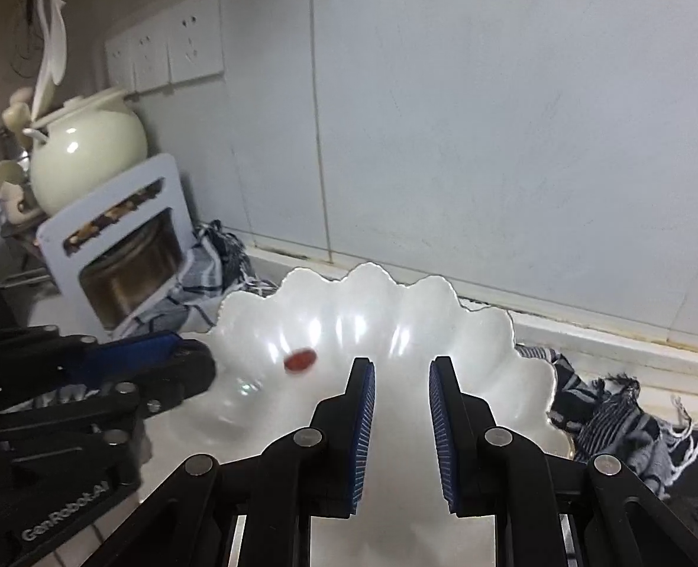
- the blue-and-white striped cloth at (610, 413) camera distance: 21.0 cm.
- estimated depth of the white scalloped bowl at (385, 300): 31.7 cm.
- point (367, 69) depth (from camera): 24.1 cm.
